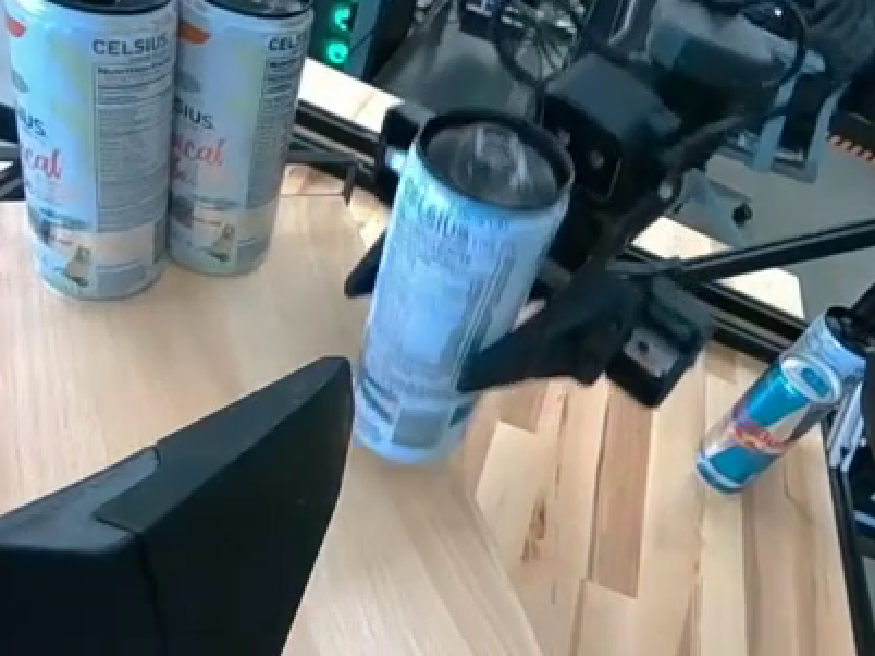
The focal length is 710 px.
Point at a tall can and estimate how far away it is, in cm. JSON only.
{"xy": [488, 168], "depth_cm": 23.6}
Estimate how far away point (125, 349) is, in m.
0.333
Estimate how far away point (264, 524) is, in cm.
7.9
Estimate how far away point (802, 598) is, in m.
0.556
